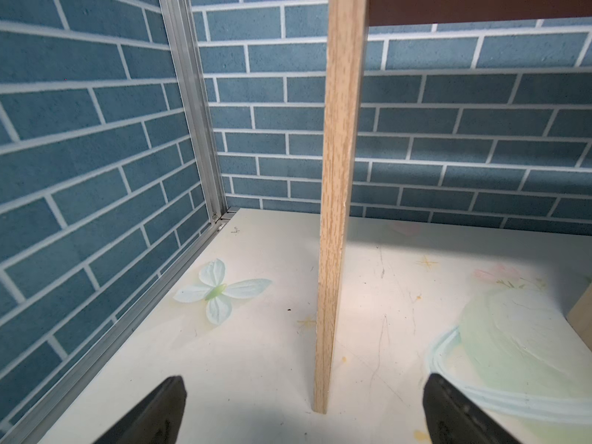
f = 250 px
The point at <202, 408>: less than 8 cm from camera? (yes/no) no
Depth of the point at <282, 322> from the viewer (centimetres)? About 27.2 cm from the camera.
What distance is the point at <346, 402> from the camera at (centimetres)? The camera is 19.9 cm from the point at <346, 402>.
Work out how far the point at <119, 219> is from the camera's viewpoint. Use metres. Its depth is about 0.343 m.
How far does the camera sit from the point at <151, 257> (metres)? I'd say 0.403 m.
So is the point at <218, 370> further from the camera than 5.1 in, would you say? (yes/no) yes
